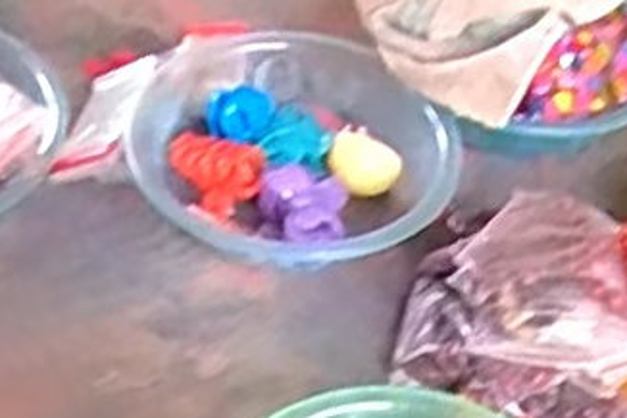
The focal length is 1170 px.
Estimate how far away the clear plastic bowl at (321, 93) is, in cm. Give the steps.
Edges: (122, 148), (464, 150)
Actual span ~ 25.7 cm
Span in the image = sqrt((464 - 122)**2 + (150 - 148)**2) = 342 px
Distance = focal length * actual span / span in the image = 1170 * 25.7 / 342 = 87.9 cm
